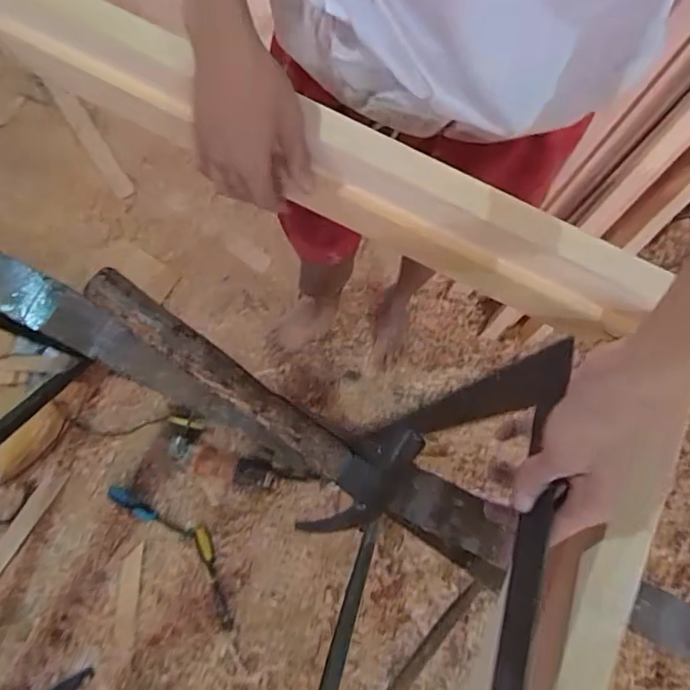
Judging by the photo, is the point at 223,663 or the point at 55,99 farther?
the point at 55,99

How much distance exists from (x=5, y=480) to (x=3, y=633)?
13.19 inches

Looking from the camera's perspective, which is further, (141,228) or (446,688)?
(141,228)

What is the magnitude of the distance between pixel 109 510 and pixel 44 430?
0.25 m

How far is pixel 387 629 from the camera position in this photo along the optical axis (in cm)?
121.1

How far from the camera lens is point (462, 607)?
1153 millimetres

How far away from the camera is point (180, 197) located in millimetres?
1384

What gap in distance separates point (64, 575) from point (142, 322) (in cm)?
103.5

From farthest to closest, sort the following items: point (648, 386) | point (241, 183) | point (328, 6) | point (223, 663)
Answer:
1. point (223, 663)
2. point (241, 183)
3. point (328, 6)
4. point (648, 386)

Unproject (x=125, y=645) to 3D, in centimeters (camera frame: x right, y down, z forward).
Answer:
(-49.5, 67.8, 116.9)

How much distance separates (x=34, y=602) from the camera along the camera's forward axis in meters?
1.17

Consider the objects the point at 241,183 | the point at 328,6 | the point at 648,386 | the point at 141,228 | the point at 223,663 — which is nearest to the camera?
the point at 648,386

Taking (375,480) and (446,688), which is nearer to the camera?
(375,480)

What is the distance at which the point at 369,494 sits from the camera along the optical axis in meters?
0.45

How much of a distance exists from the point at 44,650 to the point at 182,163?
1.24 meters

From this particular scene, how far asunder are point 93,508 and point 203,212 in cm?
79.0

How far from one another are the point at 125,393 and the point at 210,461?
0.28m

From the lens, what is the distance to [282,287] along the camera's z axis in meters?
1.36

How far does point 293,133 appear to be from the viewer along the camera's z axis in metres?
0.42

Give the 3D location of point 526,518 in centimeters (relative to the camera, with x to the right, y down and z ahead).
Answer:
(12.9, 12.3, 37.4)

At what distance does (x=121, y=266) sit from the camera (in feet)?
4.32

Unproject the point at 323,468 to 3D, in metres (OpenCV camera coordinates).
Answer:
(-0.019, 0.109, 0.459)

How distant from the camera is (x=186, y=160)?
1.41 m
